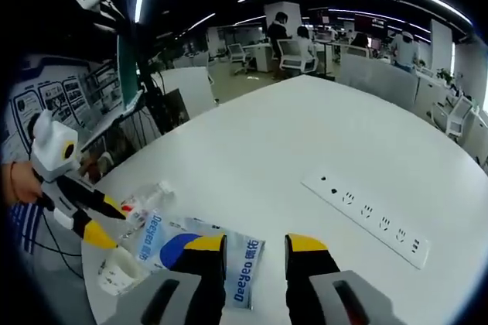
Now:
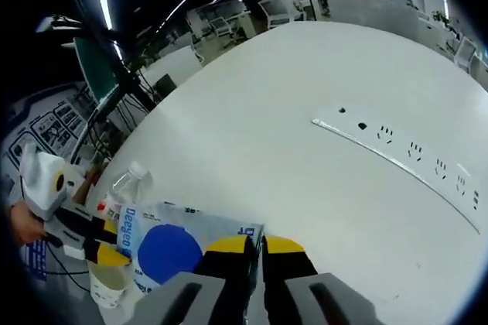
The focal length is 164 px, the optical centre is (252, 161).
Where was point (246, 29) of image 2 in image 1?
[258, 61]
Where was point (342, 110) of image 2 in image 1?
[324, 178]
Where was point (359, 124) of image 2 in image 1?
[332, 190]
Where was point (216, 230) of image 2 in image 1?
[233, 242]
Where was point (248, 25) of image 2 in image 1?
[261, 58]
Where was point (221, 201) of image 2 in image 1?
[236, 224]
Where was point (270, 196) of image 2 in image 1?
[269, 225]
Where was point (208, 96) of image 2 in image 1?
[227, 139]
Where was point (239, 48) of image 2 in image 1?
[252, 95]
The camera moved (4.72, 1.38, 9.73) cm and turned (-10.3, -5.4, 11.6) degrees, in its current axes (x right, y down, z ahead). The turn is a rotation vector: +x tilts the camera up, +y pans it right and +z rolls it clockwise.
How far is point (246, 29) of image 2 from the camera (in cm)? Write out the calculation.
Match in image 1: (258, 61)
Lens distortion: too large to triangulate
Depth ≈ 305.2 cm
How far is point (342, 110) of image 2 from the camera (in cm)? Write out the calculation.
Match in image 1: (324, 178)
Lens distortion: too large to triangulate
Depth ≈ 17.4 cm
